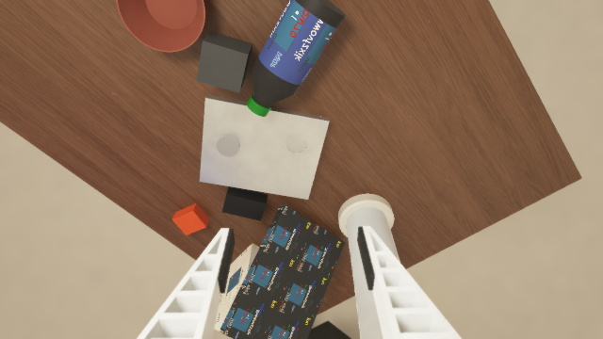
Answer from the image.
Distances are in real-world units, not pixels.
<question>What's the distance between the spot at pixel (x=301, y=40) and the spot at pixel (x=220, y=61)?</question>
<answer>100mm.</answer>
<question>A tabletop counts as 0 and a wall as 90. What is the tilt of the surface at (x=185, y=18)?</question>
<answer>0 degrees.</answer>
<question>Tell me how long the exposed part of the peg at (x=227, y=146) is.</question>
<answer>8mm.</answer>
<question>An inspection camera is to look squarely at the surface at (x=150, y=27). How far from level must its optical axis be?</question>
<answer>26 degrees.</answer>
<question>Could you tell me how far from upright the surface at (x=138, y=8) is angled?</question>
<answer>26 degrees.</answer>
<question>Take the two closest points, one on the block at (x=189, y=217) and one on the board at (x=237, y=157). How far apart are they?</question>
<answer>54mm.</answer>
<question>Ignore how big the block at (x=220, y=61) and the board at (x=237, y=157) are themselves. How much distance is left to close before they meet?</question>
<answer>31mm.</answer>
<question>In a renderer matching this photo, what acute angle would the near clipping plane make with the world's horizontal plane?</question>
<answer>33 degrees.</answer>
